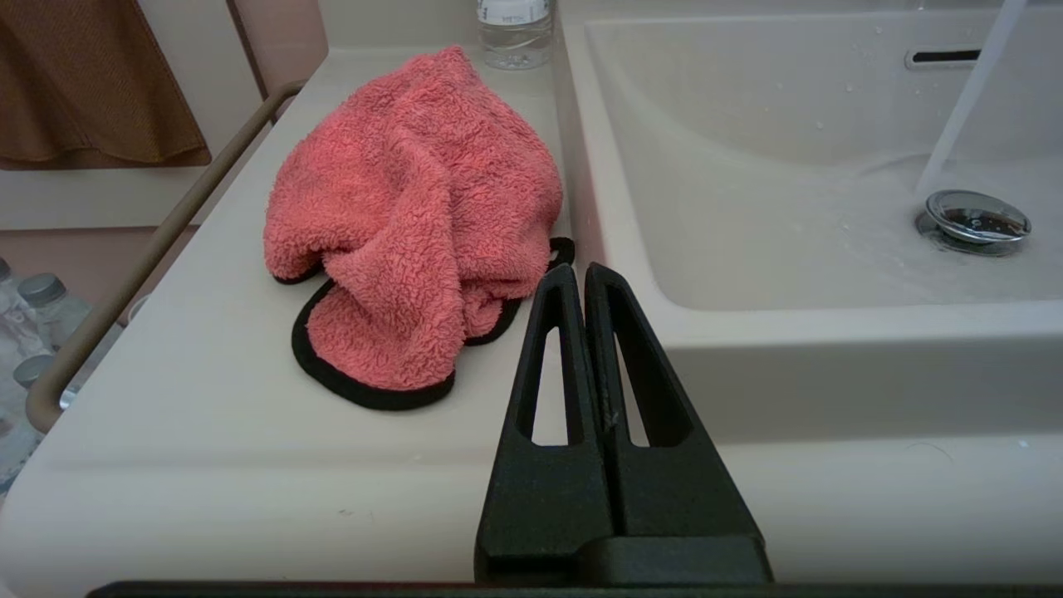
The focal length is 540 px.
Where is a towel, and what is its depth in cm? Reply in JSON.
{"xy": [415, 208], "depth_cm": 21.0}
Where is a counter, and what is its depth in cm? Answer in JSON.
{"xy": [208, 433], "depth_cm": 20.8}
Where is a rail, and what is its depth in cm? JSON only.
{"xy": [150, 257], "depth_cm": 32.2}
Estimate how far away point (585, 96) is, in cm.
30.3
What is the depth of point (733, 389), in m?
0.180
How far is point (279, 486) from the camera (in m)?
0.186
